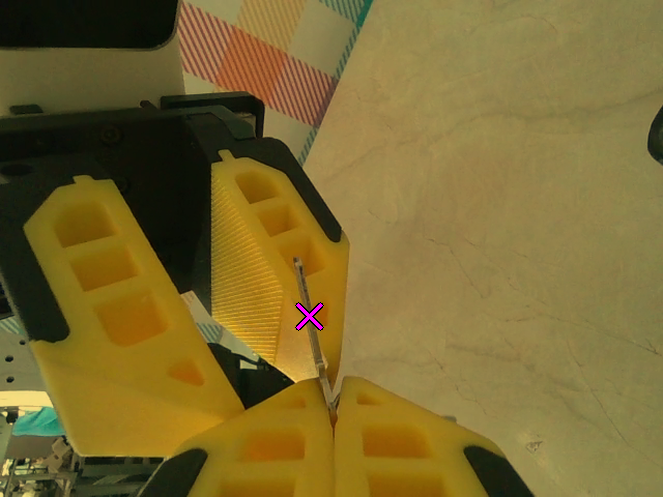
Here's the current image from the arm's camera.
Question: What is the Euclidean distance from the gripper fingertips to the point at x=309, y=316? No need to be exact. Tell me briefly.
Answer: approx 22 millimetres

